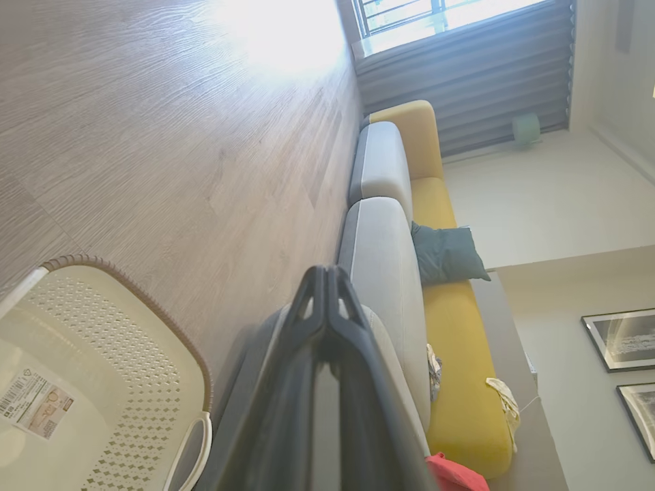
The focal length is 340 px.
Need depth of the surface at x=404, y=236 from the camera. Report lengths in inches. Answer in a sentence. The surface at x=404, y=236 lies at roughly 65.9 in from the camera.
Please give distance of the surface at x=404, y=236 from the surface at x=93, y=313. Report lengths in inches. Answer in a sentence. The direct distance between the surface at x=404, y=236 and the surface at x=93, y=313 works out to 56.2 in.
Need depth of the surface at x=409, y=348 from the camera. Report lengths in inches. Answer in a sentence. The surface at x=409, y=348 has a depth from the camera of 46.4 in.
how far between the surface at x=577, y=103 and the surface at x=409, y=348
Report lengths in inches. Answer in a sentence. The distance separating the surface at x=577, y=103 and the surface at x=409, y=348 is roughly 138.3 in.
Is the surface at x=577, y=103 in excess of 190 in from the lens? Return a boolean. False
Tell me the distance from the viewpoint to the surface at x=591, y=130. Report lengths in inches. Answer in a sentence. The image puts the surface at x=591, y=130 at a depth of 130.7 in.
